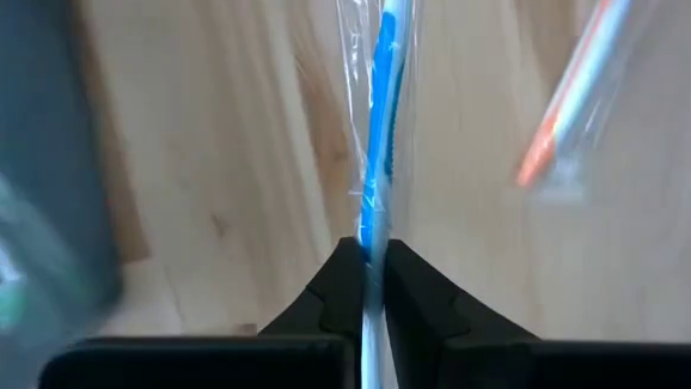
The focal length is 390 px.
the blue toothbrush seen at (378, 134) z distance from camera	10.0 cm
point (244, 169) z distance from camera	17.9 cm
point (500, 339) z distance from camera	5.7 cm
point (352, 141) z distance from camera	17.5 cm
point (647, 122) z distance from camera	16.6 cm
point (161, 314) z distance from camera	19.0 cm
